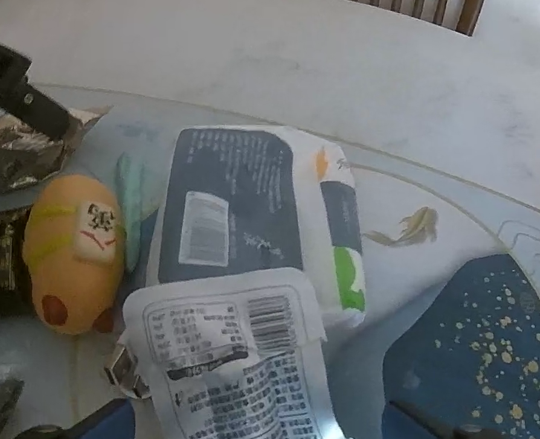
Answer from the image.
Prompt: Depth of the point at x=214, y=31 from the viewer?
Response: 16.4 inches

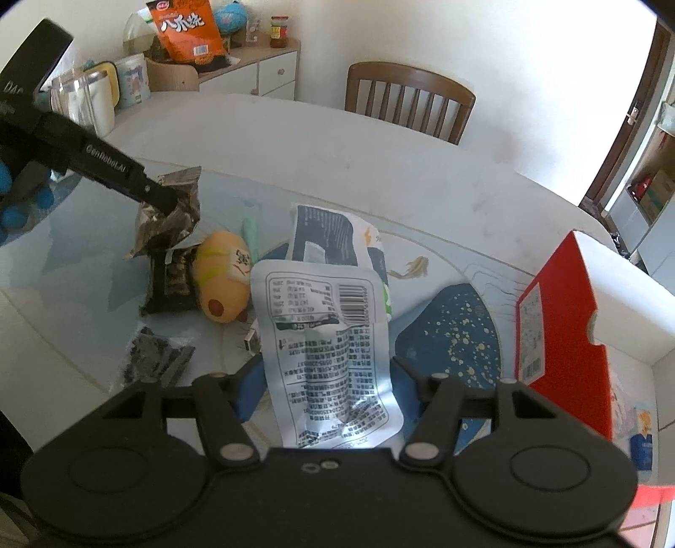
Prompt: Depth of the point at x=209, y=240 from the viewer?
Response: 9.4 inches

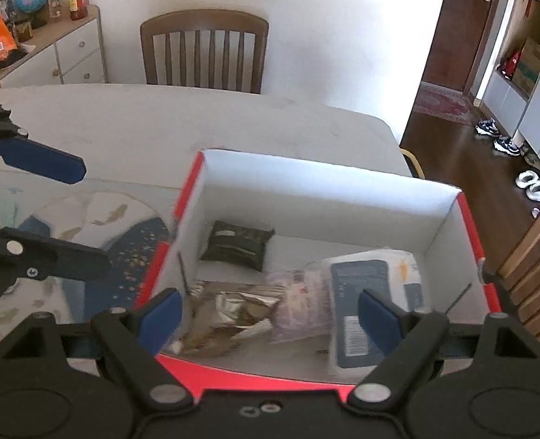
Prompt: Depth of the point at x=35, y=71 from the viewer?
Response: 31.9 inches

